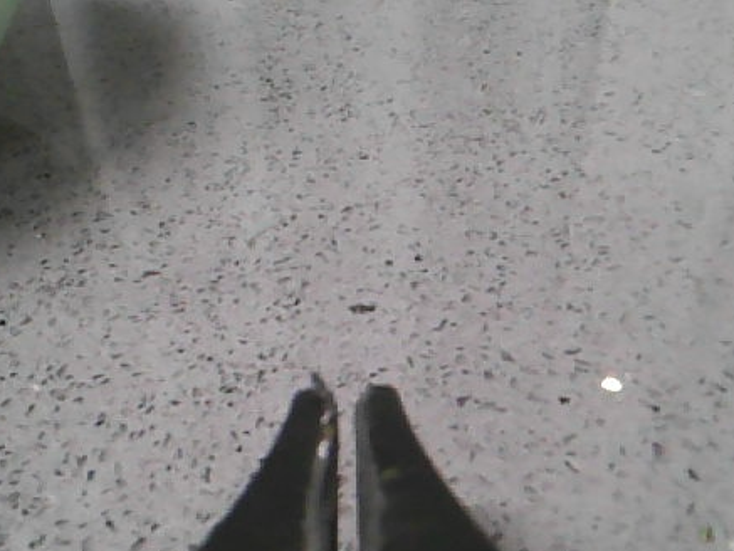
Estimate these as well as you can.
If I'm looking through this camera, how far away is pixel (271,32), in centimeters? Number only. 31
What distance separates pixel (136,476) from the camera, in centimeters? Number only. 16
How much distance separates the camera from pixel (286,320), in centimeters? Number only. 19
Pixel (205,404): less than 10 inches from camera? yep
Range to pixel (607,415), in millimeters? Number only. 170
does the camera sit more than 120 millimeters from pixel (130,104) yep
